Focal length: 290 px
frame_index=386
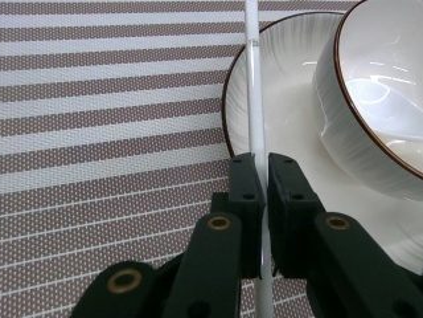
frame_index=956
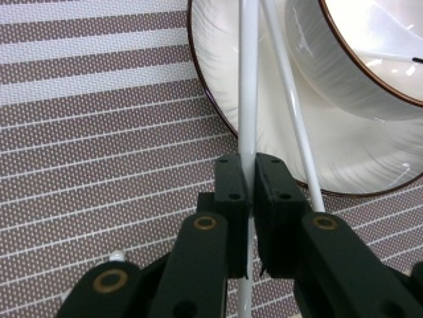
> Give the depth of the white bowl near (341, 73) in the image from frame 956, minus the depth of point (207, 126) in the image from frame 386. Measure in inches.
-2.8in.
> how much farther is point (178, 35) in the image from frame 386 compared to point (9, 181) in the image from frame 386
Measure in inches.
Roughly 2.0in.
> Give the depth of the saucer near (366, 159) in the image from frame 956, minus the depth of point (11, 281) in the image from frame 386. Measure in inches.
1.1in.
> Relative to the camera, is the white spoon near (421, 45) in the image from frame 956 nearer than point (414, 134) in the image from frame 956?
Yes.
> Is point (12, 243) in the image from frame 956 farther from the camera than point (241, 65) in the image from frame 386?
No.
